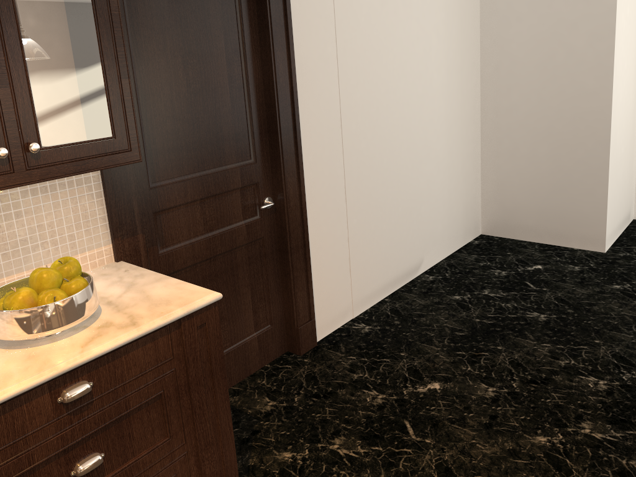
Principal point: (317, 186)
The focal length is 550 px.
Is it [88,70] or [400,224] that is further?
[400,224]

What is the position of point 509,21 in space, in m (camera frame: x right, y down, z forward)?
(1.56, -1.34, 4.46)

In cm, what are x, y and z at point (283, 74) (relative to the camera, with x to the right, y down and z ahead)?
(-18, -59, 286)

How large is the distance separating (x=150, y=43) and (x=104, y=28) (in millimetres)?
587

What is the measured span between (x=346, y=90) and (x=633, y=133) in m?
3.00

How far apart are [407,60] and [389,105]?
380 millimetres

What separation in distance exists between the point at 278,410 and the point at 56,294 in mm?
1456

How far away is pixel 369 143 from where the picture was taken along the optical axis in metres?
3.53

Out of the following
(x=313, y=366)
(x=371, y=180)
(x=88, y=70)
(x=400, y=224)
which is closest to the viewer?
(x=88, y=70)

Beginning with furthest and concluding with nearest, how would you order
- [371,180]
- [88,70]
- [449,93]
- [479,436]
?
[449,93], [371,180], [479,436], [88,70]

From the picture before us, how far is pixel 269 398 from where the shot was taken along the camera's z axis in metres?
2.77

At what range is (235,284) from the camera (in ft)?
9.43

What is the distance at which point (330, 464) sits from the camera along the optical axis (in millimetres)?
2286

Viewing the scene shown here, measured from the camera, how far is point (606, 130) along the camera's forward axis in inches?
164

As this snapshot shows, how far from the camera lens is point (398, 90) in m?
3.74

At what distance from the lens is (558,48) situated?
4262 millimetres

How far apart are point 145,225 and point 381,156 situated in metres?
1.75

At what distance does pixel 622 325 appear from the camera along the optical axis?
127 inches

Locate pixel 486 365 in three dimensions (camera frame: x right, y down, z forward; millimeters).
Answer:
(899, 954, 2925)

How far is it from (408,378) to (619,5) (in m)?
3.12

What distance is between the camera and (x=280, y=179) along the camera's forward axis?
2.95 m

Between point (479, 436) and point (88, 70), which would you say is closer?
point (88, 70)

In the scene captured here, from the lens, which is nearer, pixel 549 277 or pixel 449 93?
pixel 549 277
